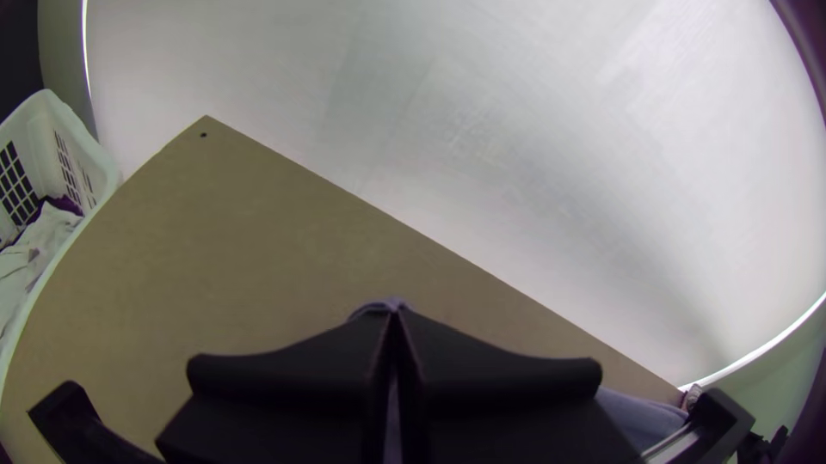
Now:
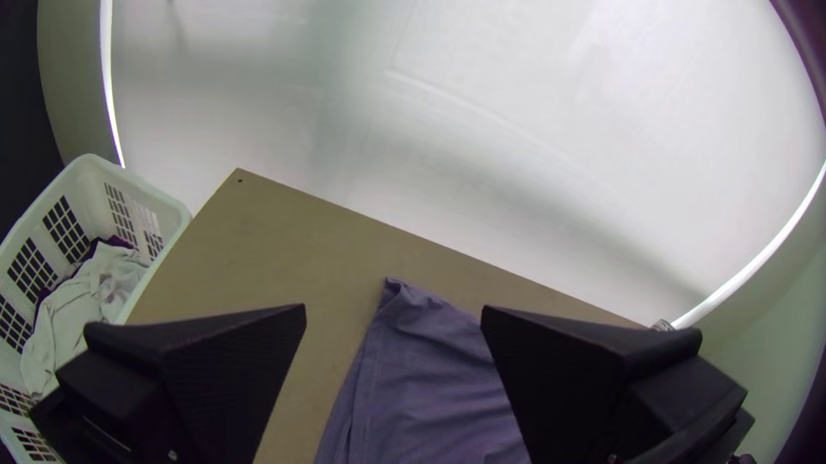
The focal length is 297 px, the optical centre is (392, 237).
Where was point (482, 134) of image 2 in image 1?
[617, 127]
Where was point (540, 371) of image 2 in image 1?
on the gripper
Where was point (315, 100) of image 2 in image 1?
[348, 10]
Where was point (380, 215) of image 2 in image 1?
[421, 221]
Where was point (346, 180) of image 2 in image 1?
[377, 158]
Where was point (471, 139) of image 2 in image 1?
[601, 131]
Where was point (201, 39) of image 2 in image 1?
out of view
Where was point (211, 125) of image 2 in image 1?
[183, 49]
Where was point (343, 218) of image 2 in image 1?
[364, 222]
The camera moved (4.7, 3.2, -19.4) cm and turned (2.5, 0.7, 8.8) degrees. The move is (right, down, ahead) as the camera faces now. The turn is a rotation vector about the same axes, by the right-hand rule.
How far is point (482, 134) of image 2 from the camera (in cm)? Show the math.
Match in image 1: (617, 127)
Lens distortion: too large to triangulate
Depth ≈ 38.6 cm
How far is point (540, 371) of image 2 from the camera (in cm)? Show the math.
Match in image 1: it moves with the camera, so can't triangulate
Depth ≈ 6.5 cm
